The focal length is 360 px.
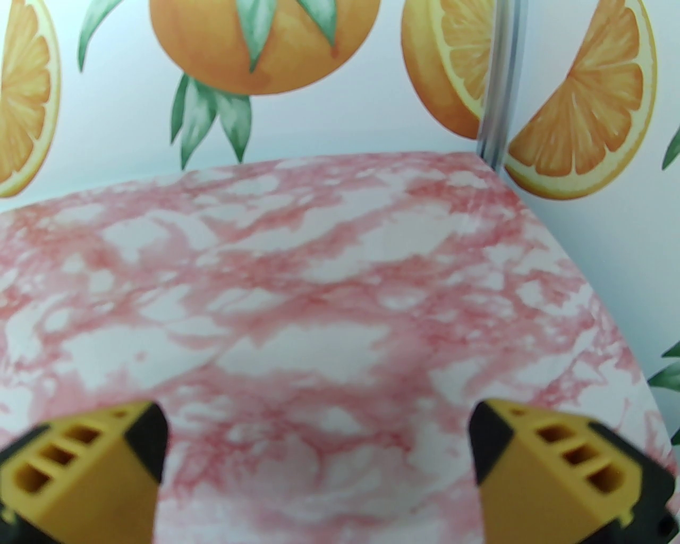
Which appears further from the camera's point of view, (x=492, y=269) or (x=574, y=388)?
(x=492, y=269)

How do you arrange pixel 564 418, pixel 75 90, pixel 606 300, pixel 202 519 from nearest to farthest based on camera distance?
pixel 564 418 < pixel 202 519 < pixel 606 300 < pixel 75 90

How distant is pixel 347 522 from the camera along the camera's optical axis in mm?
140

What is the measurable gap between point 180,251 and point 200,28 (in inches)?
10.09

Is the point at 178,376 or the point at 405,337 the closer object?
the point at 178,376

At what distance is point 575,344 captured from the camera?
21.1 centimetres

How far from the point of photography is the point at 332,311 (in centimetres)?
24.8

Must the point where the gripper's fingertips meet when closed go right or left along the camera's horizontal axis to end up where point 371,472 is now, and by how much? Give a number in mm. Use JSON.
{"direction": "right", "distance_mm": 25}

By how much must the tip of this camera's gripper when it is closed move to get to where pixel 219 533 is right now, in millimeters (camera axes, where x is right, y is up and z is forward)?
(-54, -95, 43)

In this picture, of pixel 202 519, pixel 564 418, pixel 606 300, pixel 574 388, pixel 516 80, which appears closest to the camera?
pixel 564 418

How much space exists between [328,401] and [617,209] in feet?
1.052

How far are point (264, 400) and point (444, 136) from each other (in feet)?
1.356

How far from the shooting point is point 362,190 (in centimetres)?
36.6

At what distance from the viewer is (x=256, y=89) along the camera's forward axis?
1.259 ft

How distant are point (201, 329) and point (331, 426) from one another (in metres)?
0.113

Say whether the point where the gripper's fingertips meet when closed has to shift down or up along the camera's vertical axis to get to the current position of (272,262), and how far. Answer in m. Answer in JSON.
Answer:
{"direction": "up", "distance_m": 0.044}

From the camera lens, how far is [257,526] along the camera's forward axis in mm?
138

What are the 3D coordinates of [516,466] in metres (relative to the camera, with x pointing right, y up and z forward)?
(0.048, -0.051, 0.063)

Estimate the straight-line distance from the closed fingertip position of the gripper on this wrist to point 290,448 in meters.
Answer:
0.103

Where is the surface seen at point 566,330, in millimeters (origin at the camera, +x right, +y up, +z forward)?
(195, -59, 222)

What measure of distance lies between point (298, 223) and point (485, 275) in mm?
172

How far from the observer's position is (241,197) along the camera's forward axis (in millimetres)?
361

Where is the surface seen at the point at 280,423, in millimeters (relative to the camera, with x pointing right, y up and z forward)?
(-22, -95, 186)

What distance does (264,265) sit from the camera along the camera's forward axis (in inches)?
11.16

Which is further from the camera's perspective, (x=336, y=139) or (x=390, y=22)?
(x=336, y=139)

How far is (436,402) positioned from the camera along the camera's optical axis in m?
0.192

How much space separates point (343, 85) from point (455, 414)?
370 millimetres
